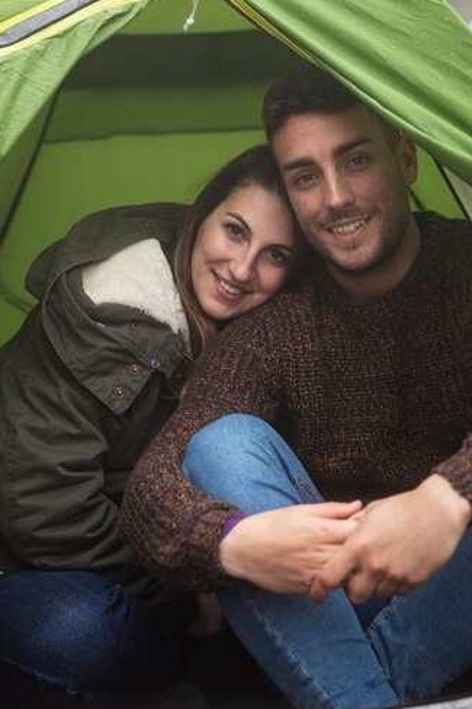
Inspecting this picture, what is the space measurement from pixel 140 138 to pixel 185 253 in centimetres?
62

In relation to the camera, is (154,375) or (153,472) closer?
(153,472)

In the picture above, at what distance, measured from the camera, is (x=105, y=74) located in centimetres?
232

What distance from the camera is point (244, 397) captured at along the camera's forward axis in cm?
165

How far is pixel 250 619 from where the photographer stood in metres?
1.47

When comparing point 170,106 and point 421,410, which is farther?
point 170,106

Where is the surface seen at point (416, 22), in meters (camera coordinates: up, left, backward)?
(0.42, -0.23, -1.58)

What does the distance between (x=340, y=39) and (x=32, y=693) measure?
927mm

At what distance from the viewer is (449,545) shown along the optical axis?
4.43ft

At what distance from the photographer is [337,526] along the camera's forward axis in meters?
1.38

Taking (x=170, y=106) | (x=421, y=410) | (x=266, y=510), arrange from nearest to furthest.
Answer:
(x=266, y=510), (x=421, y=410), (x=170, y=106)

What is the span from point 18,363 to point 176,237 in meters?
0.32

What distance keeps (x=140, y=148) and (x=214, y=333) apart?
72 centimetres

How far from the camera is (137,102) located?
2.35 meters

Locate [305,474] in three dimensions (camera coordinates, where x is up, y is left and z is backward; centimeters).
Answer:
(-15, -9, -164)

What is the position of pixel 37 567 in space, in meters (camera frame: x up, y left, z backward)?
(-0.29, 0.27, -1.71)

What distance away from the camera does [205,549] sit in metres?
1.39

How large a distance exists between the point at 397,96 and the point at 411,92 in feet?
0.08

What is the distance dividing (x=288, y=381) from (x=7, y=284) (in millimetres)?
837

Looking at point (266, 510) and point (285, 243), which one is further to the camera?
point (285, 243)

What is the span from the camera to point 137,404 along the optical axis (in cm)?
176

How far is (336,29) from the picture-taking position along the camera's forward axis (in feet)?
5.11

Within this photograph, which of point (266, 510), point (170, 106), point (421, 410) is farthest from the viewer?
point (170, 106)
